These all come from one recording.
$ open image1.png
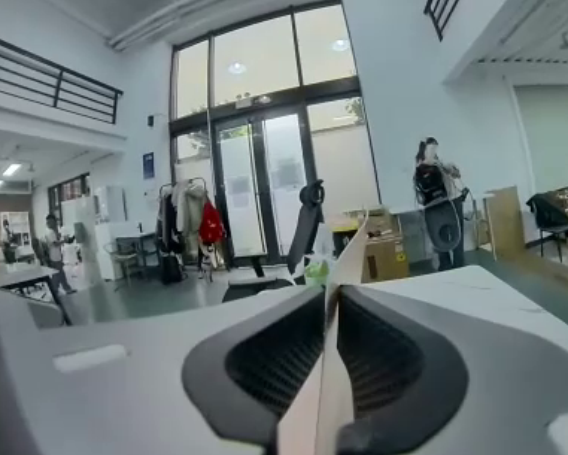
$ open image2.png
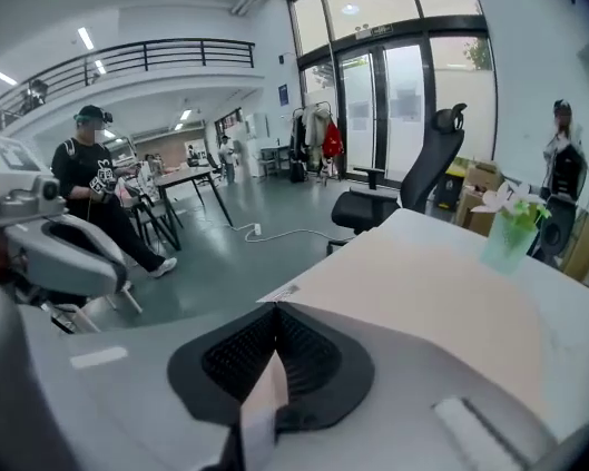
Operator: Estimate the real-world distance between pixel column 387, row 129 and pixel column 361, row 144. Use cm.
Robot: 52
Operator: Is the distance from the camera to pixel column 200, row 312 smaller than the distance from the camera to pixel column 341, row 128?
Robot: yep
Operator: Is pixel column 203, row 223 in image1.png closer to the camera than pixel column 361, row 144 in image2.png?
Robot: nope
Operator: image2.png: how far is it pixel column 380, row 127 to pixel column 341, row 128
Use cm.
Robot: 72
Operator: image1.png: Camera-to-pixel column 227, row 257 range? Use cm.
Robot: 364
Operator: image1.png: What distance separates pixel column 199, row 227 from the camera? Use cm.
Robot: 322
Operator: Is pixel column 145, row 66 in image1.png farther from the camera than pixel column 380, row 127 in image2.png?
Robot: yep
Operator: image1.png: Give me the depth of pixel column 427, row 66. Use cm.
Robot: 208
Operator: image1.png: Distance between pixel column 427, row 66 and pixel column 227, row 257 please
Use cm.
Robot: 408
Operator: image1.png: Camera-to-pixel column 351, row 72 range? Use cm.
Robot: 266
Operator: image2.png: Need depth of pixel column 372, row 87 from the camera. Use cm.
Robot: 201
